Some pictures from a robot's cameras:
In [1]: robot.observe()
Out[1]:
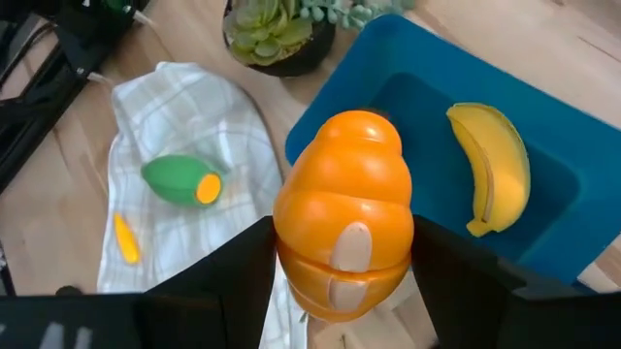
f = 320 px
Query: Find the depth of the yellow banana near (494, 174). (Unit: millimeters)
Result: 206
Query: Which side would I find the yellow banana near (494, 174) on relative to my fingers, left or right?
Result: right
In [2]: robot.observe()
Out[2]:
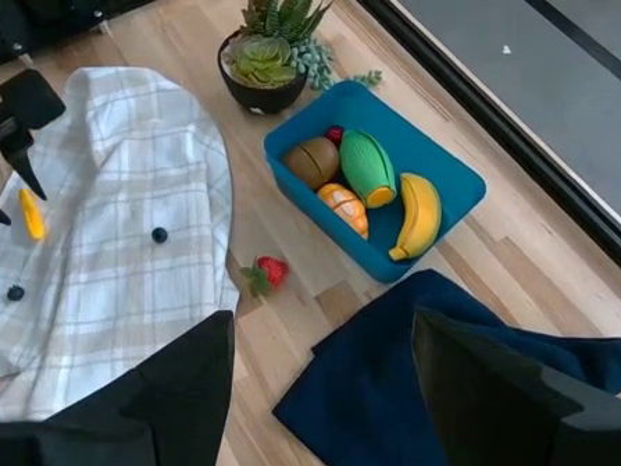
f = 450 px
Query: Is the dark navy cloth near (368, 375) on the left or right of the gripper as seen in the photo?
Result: right
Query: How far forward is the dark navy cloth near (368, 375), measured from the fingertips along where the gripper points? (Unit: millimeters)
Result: 239
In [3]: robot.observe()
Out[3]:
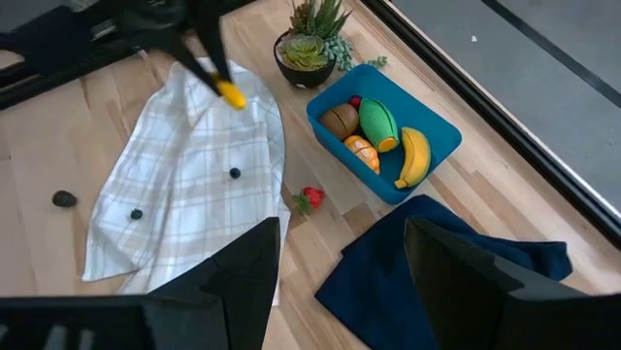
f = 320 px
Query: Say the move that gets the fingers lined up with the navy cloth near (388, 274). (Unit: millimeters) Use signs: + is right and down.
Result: 79, 198
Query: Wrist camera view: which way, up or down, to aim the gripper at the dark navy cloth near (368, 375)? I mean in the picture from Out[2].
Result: down
